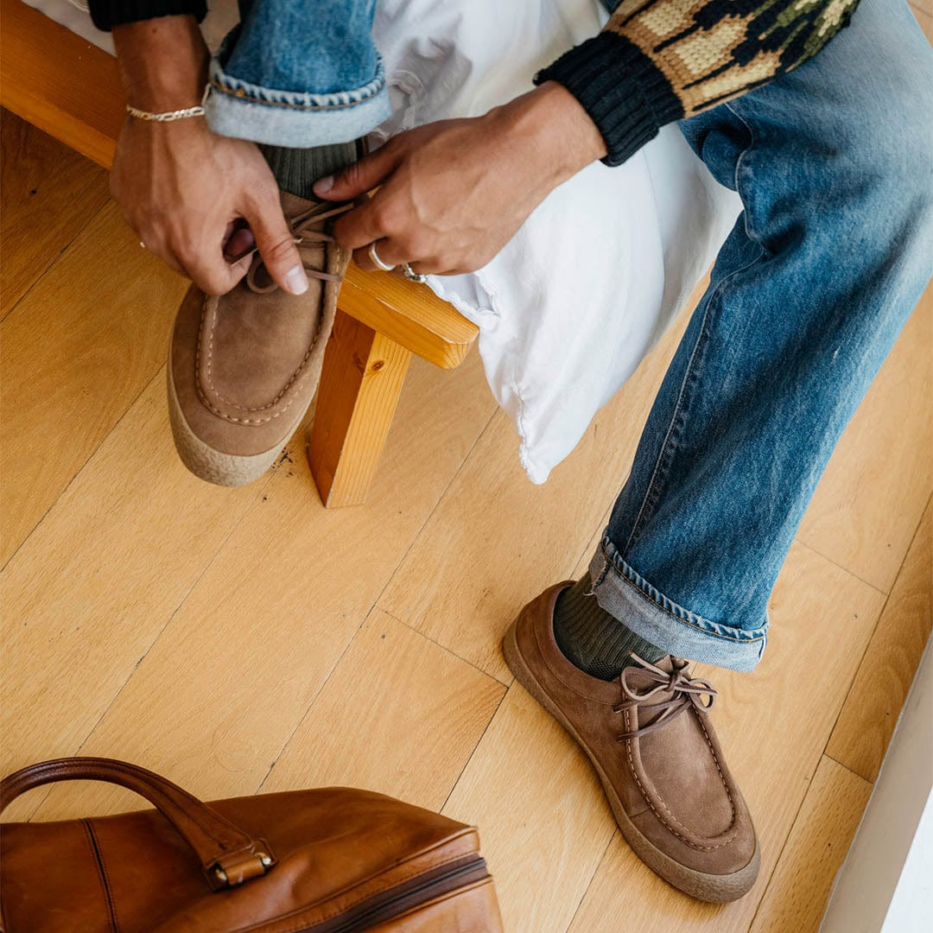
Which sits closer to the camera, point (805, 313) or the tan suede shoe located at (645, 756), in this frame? It's point (805, 313).
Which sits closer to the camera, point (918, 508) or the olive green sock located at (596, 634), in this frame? It's the olive green sock located at (596, 634).
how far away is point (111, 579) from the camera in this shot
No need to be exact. It's roughly 112 centimetres from the lens.
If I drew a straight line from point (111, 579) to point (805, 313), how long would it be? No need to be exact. About 56 centimetres apart.
